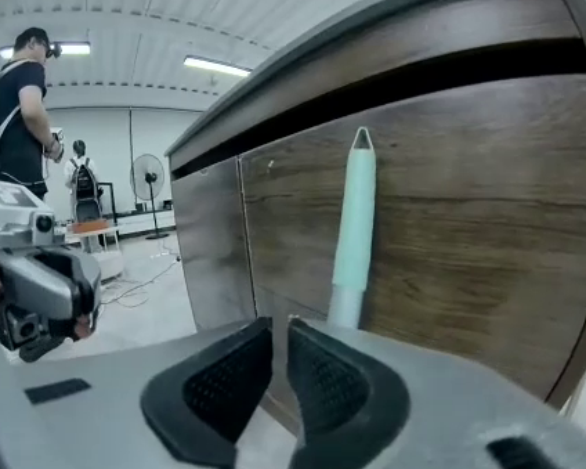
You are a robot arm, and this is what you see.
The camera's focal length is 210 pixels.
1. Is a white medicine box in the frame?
No.
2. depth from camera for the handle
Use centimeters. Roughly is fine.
16
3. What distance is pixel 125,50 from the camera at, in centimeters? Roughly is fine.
184
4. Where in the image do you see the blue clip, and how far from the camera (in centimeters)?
Not in view.
